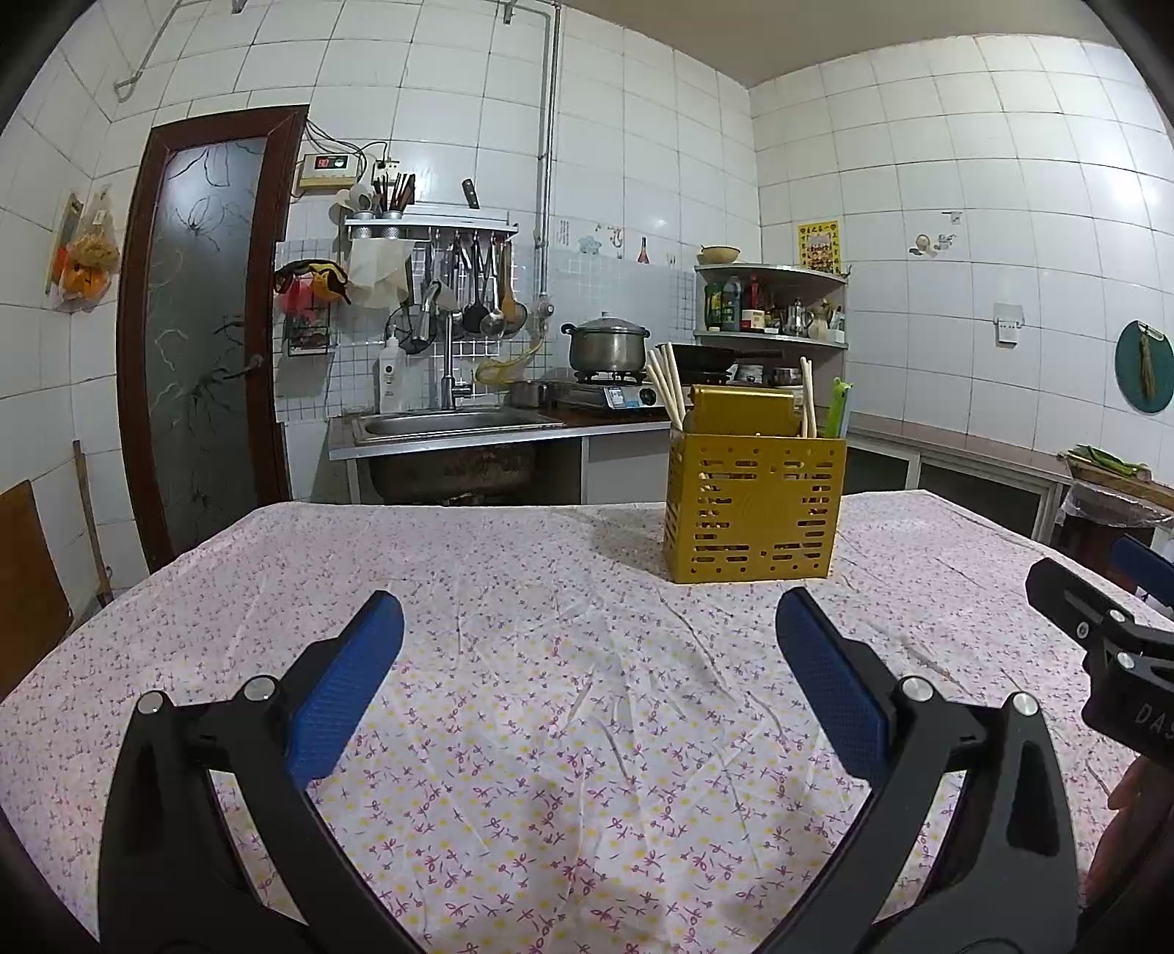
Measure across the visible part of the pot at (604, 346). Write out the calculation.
Actual size ≈ 23.9 cm
Opposite edges: (569, 347), (645, 350)
Apparent size = √((645 - 569)² + (350 - 347)²) = 76 px
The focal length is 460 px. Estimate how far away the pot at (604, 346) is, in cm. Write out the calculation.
Distance = focal length · actual size / apparent size = 460 · 23.9 / 76 = 144.7 cm
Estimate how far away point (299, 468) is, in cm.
128.9
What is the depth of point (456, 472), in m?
1.061
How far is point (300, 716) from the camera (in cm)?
5.9
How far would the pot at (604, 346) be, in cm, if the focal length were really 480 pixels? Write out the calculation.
Distance = focal length · actual size / apparent size = 480 · 23.9 / 76 = 150.9 cm
